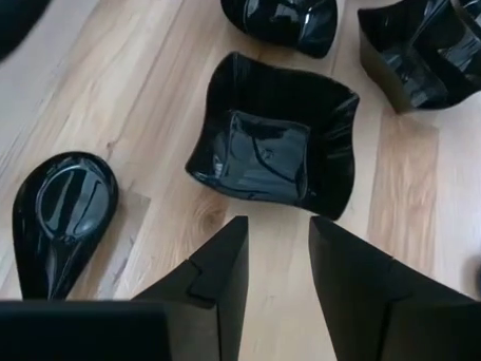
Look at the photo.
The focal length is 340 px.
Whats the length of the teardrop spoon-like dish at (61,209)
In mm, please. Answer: 77 millimetres
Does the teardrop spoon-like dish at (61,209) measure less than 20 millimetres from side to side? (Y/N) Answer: N
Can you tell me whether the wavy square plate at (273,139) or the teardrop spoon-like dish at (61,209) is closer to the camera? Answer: the teardrop spoon-like dish
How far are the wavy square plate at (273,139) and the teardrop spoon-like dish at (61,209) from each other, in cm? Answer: 13.0 centimetres
